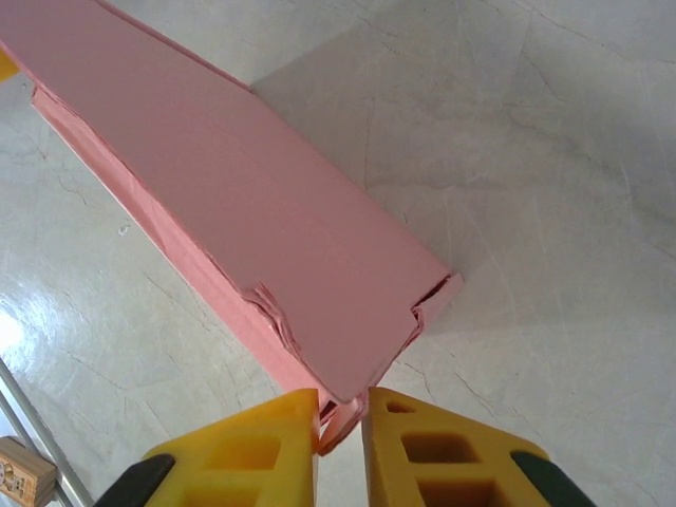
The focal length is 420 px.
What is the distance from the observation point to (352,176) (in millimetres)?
208

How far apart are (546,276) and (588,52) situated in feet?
0.309

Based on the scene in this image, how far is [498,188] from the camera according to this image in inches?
7.26

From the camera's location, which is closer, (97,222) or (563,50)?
(563,50)

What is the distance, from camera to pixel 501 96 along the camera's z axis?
0.182m

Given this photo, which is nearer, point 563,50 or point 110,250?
point 563,50

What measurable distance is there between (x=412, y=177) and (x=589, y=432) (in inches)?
5.35

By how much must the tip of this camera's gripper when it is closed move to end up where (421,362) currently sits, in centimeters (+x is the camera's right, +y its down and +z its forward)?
(4.2, 1.7, 10.8)

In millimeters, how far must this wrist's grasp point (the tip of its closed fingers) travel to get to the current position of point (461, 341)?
117

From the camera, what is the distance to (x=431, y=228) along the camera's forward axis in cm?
19.6

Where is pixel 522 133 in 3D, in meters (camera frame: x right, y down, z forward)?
(0.082, -0.053, 0.180)

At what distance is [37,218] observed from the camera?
295 millimetres

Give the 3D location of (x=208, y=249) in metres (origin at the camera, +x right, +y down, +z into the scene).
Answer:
(-0.026, -0.001, 0.087)

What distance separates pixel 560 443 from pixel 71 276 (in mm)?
309

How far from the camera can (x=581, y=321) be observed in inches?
6.91

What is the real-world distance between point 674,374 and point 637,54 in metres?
0.128

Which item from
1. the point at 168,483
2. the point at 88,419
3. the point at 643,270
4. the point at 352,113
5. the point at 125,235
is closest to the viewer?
the point at 168,483

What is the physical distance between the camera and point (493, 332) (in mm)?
188

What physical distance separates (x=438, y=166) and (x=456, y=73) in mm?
42

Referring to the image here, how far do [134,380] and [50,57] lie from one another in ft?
0.719

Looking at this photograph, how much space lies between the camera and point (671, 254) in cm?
16.3

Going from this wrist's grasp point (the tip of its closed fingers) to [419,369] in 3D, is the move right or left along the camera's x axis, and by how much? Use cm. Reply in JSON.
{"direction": "right", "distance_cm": 4.1}

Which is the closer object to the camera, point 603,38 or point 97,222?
point 603,38

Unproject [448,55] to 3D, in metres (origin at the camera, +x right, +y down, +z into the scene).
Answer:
(0.053, -0.091, 0.189)

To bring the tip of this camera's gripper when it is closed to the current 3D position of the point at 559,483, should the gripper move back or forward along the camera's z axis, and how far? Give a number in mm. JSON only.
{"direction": "back", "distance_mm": 37}

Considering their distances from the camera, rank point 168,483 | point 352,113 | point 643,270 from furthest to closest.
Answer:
point 352,113
point 643,270
point 168,483

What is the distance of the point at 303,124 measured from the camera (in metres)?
0.217
